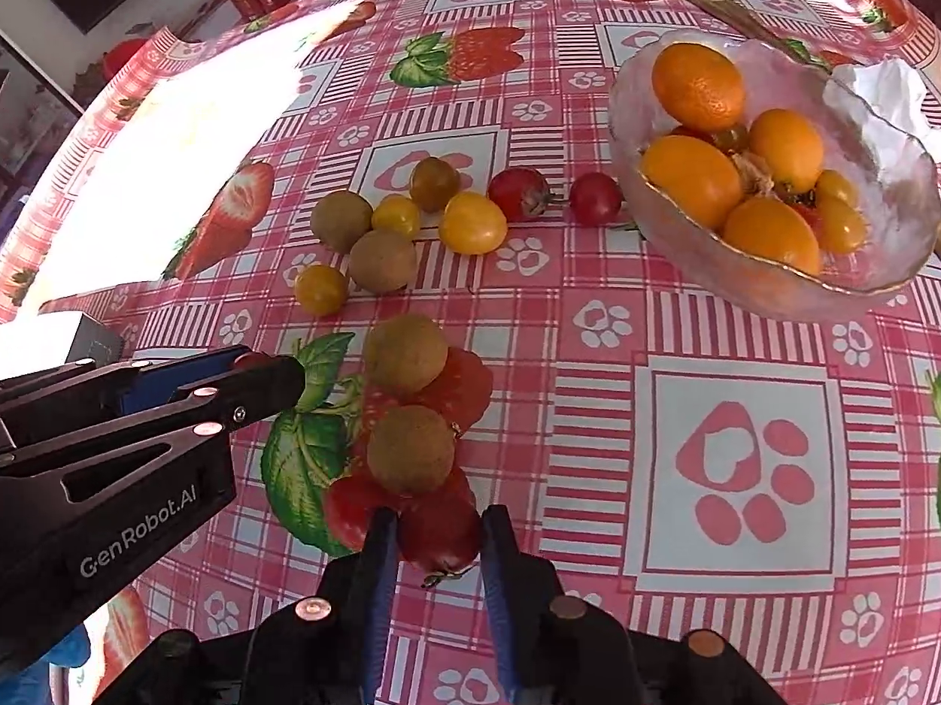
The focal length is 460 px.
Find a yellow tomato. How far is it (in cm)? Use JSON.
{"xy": [471, 225], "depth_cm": 15.3}
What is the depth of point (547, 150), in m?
0.18
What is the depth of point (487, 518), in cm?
11.2
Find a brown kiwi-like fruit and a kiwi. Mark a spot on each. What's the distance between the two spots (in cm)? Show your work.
Brown kiwi-like fruit: at (412, 449), depth ≈ 13.0 cm
Kiwi: at (404, 348), depth ≈ 14.0 cm
Difference in the image plane ≈ 3.0 cm
Depth difference = 14.0 - 13.0 = 1.0 cm
Distance = √(difference in the image plane² + depth difference²) = √(3.0² + 1.0²) = 3.2 cm
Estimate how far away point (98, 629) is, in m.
0.17
